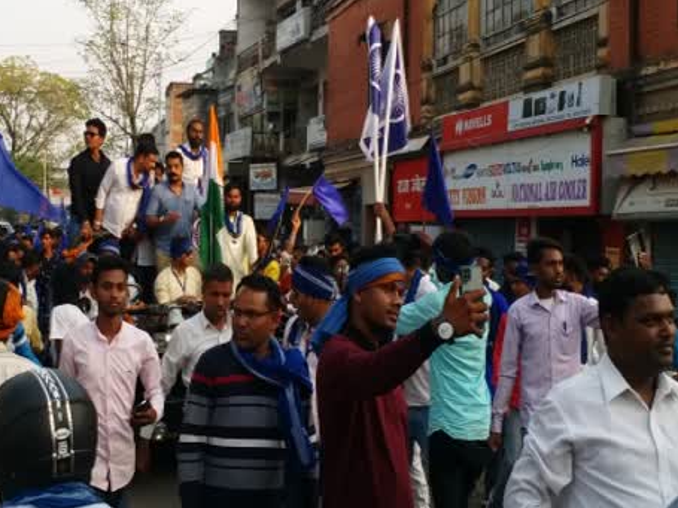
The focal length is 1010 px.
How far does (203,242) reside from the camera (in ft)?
29.2

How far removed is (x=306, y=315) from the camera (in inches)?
193

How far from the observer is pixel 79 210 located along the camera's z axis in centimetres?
1026

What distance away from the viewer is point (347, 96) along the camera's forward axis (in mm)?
26788

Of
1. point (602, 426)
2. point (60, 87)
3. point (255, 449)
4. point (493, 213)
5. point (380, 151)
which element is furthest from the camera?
point (60, 87)

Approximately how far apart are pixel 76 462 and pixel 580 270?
5594mm

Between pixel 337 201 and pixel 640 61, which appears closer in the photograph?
pixel 337 201

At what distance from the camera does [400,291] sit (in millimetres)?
3672

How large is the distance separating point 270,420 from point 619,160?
466 inches

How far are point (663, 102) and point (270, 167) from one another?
2177 centimetres

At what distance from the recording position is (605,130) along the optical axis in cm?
1521

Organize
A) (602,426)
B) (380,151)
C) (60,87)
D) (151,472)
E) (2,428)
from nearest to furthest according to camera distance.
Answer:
(2,428)
(602,426)
(151,472)
(380,151)
(60,87)

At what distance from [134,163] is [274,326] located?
18.8 ft

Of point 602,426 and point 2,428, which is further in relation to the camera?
point 602,426

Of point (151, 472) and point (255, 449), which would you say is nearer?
point (255, 449)

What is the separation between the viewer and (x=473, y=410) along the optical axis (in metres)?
5.60

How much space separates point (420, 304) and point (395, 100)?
6.80 metres

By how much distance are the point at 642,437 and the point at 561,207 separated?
13500 millimetres

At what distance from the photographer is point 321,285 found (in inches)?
192

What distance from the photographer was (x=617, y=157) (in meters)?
15.0

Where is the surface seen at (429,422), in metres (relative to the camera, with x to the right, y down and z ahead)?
(0.49, 0.92, 5.62)

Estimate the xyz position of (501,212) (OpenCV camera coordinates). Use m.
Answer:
(2.88, -0.75, 18.27)

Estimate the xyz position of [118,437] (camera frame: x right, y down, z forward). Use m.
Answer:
(-1.12, 0.93, 5.06)
